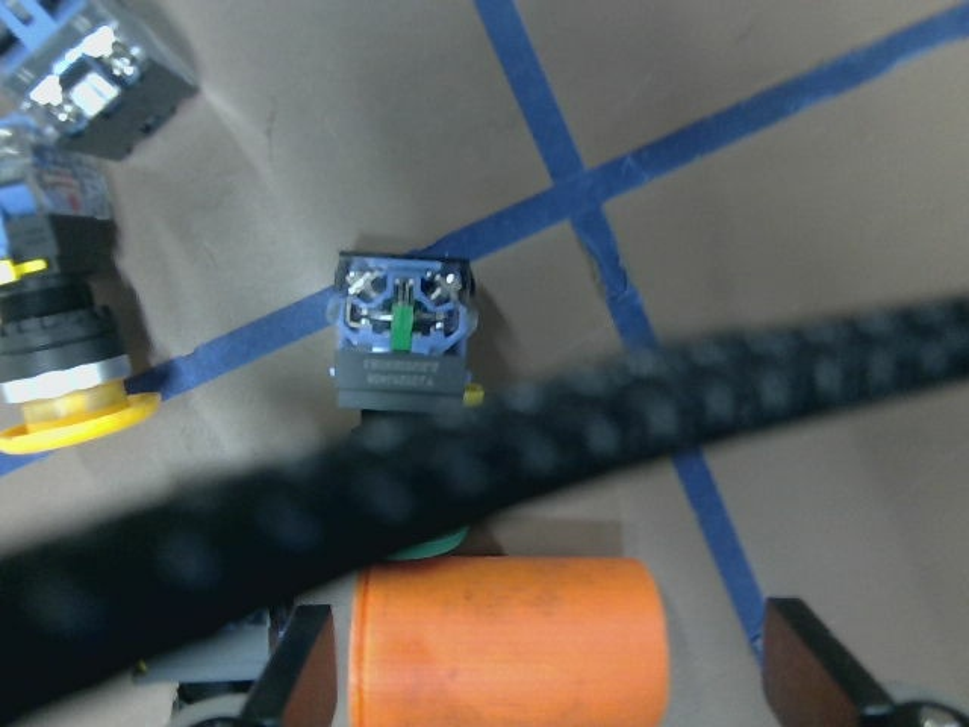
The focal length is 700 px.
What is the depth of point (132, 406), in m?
0.181
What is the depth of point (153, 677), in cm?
18.6
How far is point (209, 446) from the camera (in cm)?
20.6
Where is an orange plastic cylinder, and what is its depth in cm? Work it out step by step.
Position in the image: (470, 642)
Edges: (352, 642), (666, 642)
Apparent size = 666 - 352 = 314 px
Actual size: about 8.3 cm
Depth = focal length * actual size / apparent size = 700 * 8.3 / 314 = 18.5 cm
